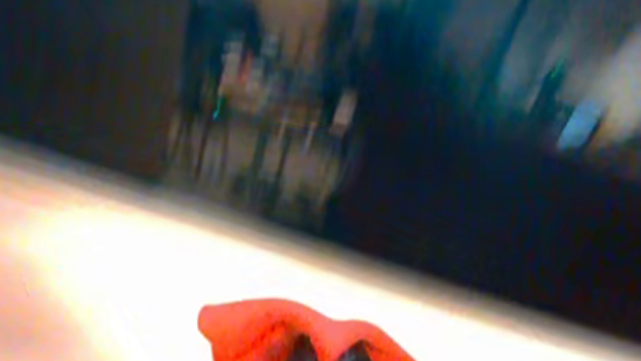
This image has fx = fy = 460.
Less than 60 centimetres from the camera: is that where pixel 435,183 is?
Yep

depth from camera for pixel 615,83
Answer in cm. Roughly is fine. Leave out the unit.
36

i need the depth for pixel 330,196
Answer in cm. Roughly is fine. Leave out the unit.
42

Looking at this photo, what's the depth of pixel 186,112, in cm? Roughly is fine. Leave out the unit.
41

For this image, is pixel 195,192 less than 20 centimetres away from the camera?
Nope

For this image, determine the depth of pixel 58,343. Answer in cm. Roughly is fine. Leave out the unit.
42

